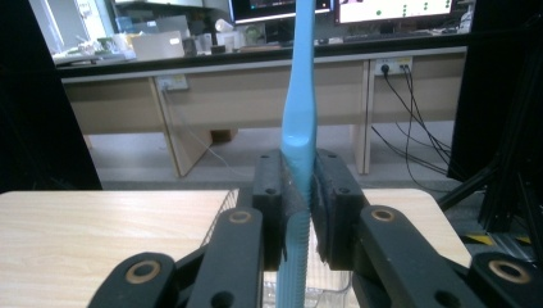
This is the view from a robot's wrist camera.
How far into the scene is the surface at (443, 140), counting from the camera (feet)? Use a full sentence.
Relative to the camera, the surface at (443, 140) sits at a depth of 5.4 ft.

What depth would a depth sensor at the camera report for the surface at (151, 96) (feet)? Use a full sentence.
Seen from the camera, the surface at (151, 96) lies at a depth of 5.4 ft.

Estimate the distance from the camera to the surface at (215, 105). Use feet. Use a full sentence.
In this image, the depth of the surface at (215, 105) is roughly 5.4 ft.

